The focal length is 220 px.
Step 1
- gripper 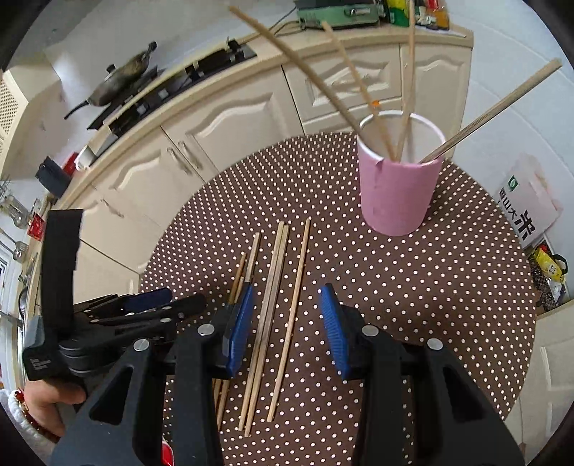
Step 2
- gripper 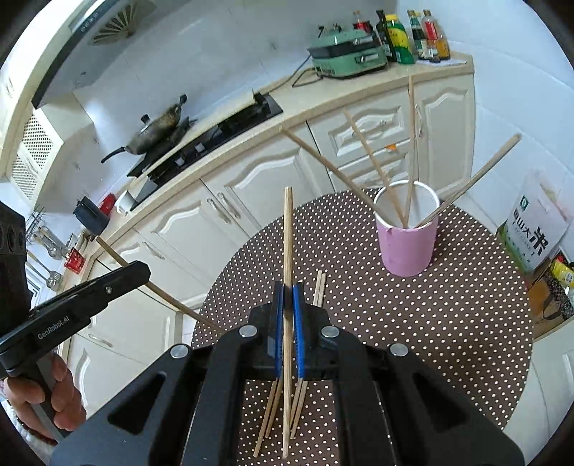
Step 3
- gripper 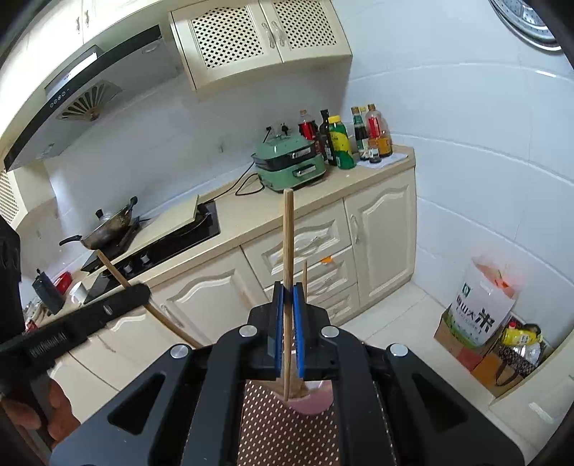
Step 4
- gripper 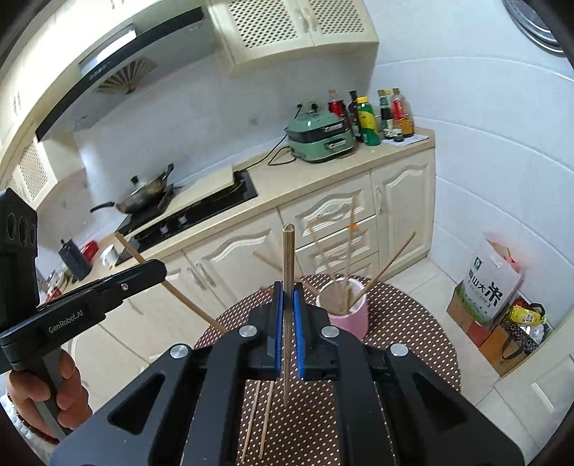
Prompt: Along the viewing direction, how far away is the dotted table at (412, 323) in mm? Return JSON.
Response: {"result_mm": 339}

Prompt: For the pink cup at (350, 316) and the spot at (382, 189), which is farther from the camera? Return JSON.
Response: {"result": "spot at (382, 189)"}

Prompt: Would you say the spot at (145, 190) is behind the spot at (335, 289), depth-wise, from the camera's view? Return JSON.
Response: {"result": true}

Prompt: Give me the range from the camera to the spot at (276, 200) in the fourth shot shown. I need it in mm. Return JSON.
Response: {"result_mm": 771}

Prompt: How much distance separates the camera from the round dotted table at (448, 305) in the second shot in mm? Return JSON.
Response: {"result_mm": 217}

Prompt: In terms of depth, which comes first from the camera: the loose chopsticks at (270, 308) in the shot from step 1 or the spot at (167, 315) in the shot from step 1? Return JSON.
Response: {"result": "spot at (167, 315) in the shot from step 1"}

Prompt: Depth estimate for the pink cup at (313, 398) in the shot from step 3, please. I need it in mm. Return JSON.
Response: {"result_mm": 222}

